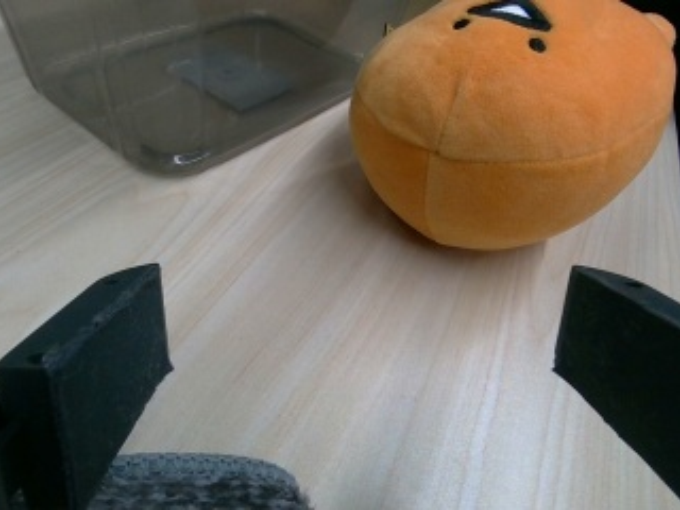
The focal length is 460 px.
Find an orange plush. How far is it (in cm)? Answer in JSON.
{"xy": [508, 117], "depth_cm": 14.8}
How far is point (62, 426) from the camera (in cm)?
6.2
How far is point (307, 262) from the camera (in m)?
0.20
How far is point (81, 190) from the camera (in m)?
0.21
